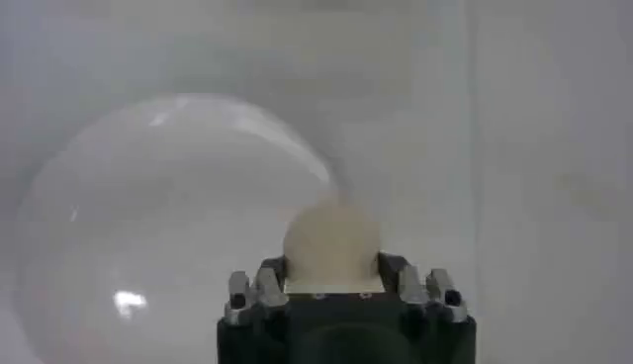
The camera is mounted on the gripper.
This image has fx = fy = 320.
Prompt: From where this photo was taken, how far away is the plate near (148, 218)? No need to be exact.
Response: 32 centimetres

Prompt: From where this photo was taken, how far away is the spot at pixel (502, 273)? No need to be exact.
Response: 46 centimetres

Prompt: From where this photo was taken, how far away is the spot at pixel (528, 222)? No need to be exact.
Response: 47 centimetres

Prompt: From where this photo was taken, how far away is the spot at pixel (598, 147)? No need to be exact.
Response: 51 centimetres

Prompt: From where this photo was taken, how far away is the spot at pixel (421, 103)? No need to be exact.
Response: 44 centimetres

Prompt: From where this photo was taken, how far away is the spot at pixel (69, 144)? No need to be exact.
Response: 28 centimetres

